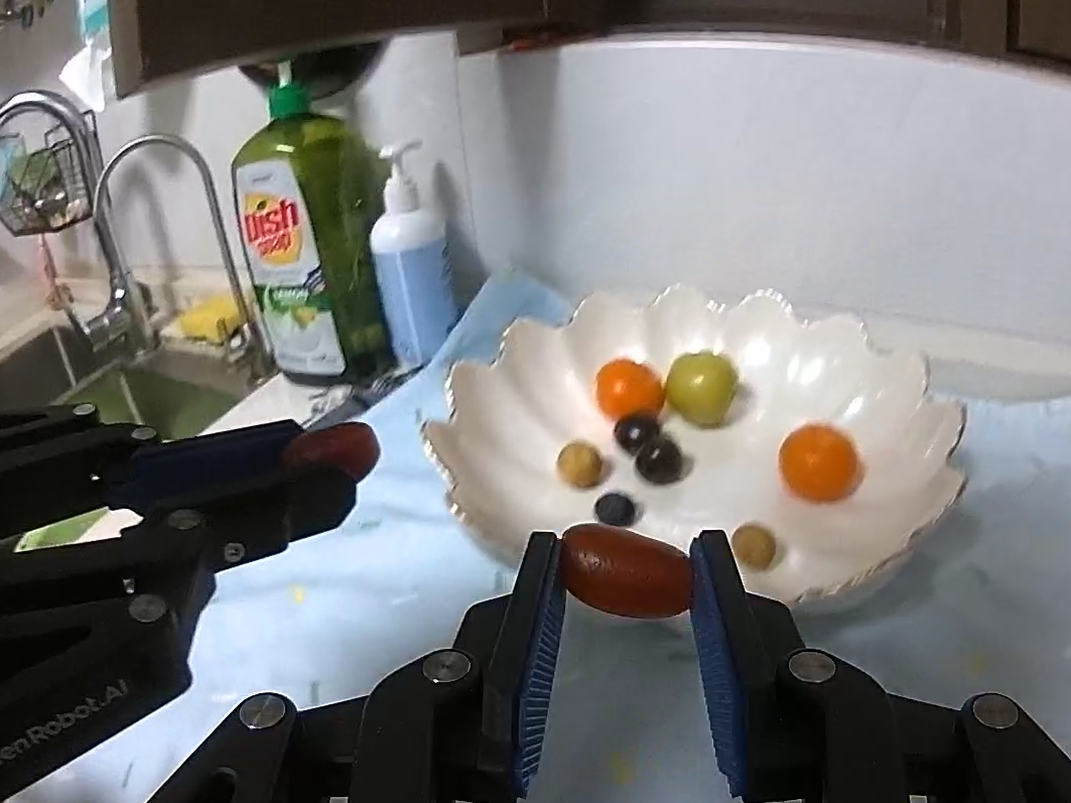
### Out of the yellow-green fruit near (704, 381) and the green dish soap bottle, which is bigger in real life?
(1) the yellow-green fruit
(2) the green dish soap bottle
2

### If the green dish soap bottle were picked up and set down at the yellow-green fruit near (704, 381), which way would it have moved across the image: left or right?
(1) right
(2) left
1

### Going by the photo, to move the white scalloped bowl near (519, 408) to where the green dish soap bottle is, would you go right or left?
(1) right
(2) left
2

